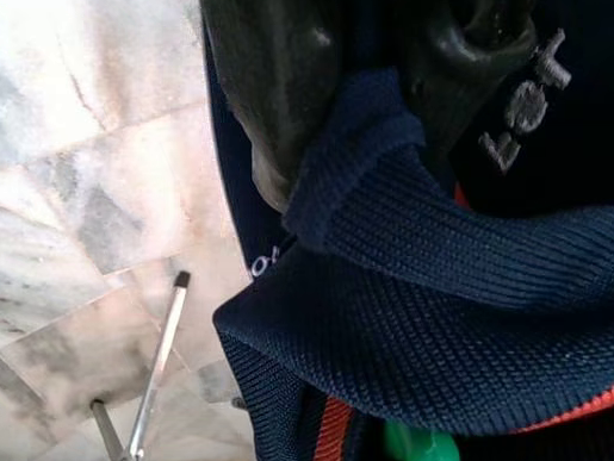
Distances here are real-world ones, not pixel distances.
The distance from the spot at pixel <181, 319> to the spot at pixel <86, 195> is 33.4 cm.
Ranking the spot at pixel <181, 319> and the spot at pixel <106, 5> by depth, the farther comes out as the spot at pixel <181, 319>.
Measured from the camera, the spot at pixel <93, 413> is 108.1 cm away.
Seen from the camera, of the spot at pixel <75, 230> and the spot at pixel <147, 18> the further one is the spot at pixel <75, 230>.
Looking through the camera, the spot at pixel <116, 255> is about 90.2 cm away.
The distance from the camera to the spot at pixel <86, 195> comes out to 82.9 cm.
